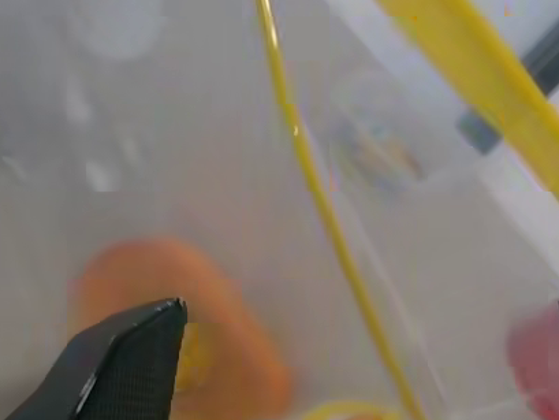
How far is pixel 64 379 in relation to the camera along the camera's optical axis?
67 mm

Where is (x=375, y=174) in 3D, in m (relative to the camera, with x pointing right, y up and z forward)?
(0.068, 0.025, 0.383)

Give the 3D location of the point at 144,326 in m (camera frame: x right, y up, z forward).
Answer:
(-0.021, -0.018, 0.082)

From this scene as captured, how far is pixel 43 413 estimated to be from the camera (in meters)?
0.06

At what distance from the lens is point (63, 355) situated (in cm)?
7.3

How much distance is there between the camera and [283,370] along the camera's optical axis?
202mm

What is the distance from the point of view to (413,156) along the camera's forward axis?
0.46 metres

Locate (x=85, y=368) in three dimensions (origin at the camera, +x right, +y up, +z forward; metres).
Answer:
(-0.025, -0.020, 0.068)

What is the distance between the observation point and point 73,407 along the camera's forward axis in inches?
2.45

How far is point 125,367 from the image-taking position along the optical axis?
2.93 inches

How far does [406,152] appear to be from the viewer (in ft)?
1.49

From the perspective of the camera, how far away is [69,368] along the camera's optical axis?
69 millimetres
